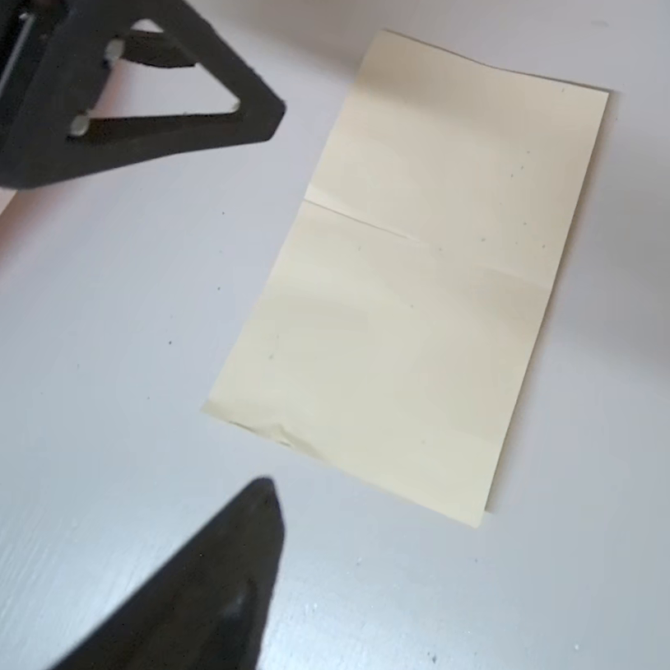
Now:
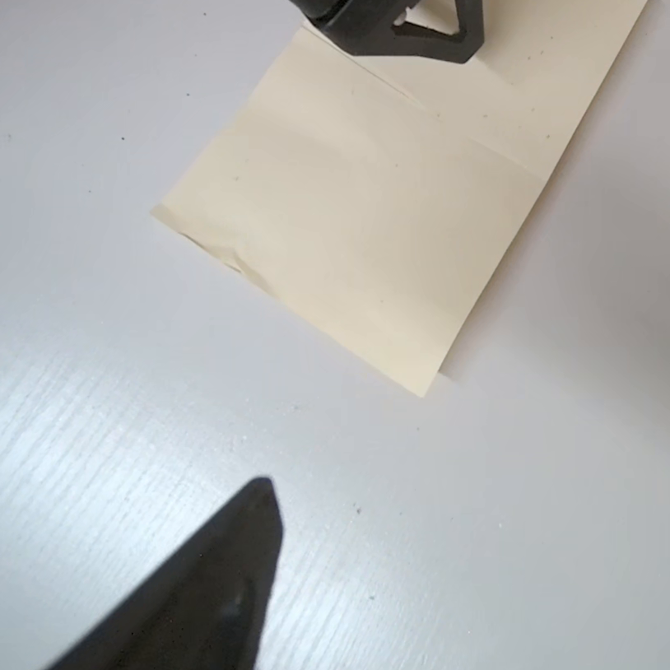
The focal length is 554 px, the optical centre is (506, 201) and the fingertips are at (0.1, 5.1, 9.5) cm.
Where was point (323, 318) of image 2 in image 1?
[369, 471]
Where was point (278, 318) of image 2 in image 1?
[328, 479]
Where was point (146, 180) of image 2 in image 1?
[191, 376]
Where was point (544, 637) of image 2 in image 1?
out of view
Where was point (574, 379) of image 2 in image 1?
[618, 475]
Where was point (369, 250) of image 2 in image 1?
[399, 395]
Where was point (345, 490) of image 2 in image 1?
[418, 641]
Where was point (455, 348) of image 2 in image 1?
[498, 475]
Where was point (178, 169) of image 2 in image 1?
[218, 362]
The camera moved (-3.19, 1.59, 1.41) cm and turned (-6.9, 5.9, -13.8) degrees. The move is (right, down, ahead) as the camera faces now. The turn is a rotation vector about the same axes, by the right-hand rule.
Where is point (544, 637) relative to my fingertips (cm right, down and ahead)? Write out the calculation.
Match in image 1: out of view, so can't triangulate
Estimated depth: about 23.5 cm
Right of the camera: about 1.6 cm
Down from the camera: about 17.3 cm
Offset = (right, down, depth) - fingertips = (1.6, 17.3, 23.5) - (0.1, 5.1, 9.5) = (1.5, 12.2, 14.0) cm
Is that point where the fingertips would close? no
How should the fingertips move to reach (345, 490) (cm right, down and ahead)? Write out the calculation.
Match in image 1: (418, 641)
Lens distortion: small, but non-square pixels can throw off triangulation
Estimated depth: about 23.4 cm
Right of the camera: about -6.8 cm
Down from the camera: about 11.4 cm
Offset = (right, down, depth) - fingertips = (-6.8, 11.4, 23.4) - (0.1, 5.1, 9.5) = (-6.9, 6.3, 13.9) cm
Is that point where the fingertips would close? no
